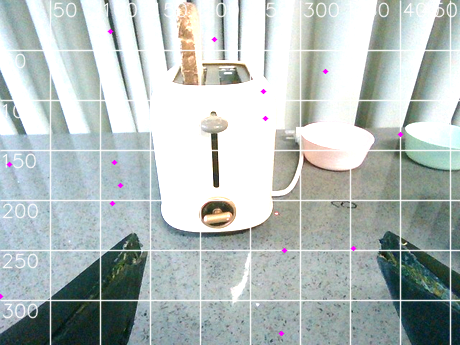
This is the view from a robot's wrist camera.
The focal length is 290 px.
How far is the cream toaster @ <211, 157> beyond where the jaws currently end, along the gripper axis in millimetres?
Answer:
Around 161 mm.
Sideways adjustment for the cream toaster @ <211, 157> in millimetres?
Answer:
Left 25 mm.
